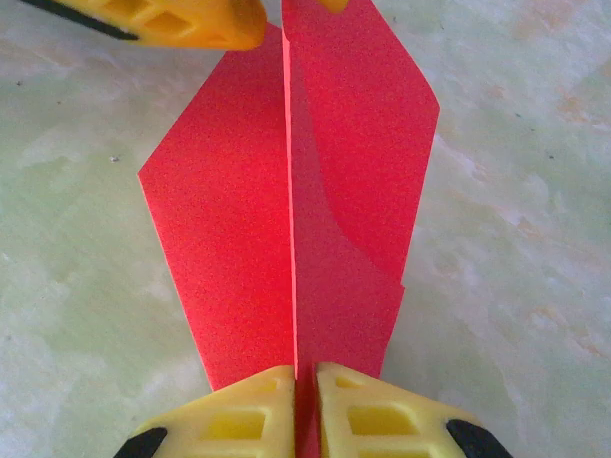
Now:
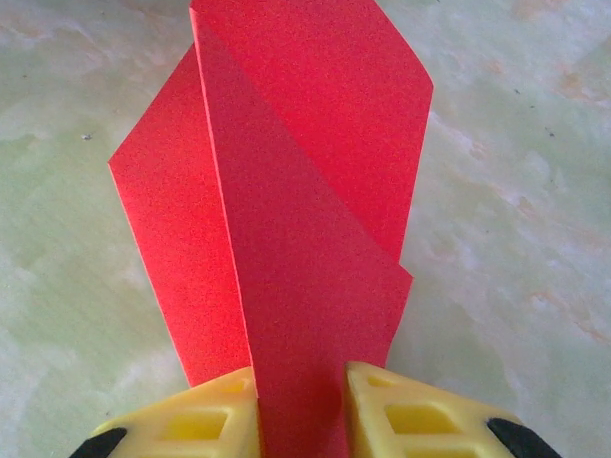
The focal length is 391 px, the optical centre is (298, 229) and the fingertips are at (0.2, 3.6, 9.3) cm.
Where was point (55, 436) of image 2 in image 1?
[86, 438]
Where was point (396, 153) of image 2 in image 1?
[402, 176]
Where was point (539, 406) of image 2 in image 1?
[538, 419]
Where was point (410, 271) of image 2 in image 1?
[405, 284]
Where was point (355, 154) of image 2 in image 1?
[365, 177]
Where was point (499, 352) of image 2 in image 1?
[500, 366]
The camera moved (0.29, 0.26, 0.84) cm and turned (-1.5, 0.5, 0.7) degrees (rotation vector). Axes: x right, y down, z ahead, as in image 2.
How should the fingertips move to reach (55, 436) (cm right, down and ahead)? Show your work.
Match in image 1: (86, 438)
Lens distortion: small
With the camera's turn undone = (86, 438) rotated by (1.5, -0.5, -0.7) degrees = (87, 429)
Shift in x = 87 - 55 = 32 px
Pixels from centre = 87 - 298 = -211 px
Depth = (focal length · move right - pixels from centre · move ahead) / shift = (391 · 0.29 - (-211) · 0.84) / 32 = (113.39 - (-177.24)) / 32 = 290.63 / 32 = 9.1 cm
Right of the camera = (x - centre x) · depth / focal length = (55 - 298) · 9.1 / 391 = -5.7 cm
Down from the camera = (y - centre y) · depth / focal length = (436 - 229) · 9.1 / 391 = 4.8 cm
Offset = (right, down, depth) - fingertips = (-5.7, 4.8, 9.1) - (0.2, 3.6, 9.3) = (-5.9, 1.2, -0.2) cm
Between the fingers? no
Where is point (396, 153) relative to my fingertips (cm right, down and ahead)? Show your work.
Match in image 1: (402, 176)
Lens distortion: small
With the camera's turn undone = (402, 176) rotated by (1.5, -0.5, -0.7) degrees = (398, 164)
Shift in y = 164 - 153 = 11 px
Pixels from centre = 164 - 229 = -65 px
Depth = (focal length · move down - pixels from centre · move ahead) / shift = (391 · 0.26 - (-65) · 0.84) / 11 = (101.66 - (-54.6)) / 11 = 156.26 / 11 = 14.2 cm
Right of the camera = (x - centre x) · depth / focal length = (396 - 298) · 14.2 / 391 = 3.6 cm
Down from the camera = (y - centre y) · depth / focal length = (153 - 229) · 14.2 / 391 = -2.8 cm
Offset = (right, down, depth) - fingertips = (3.6, -2.8, 14.2) - (0.2, 3.6, 9.3) = (3.4, -6.4, 4.9) cm
Between the fingers? no
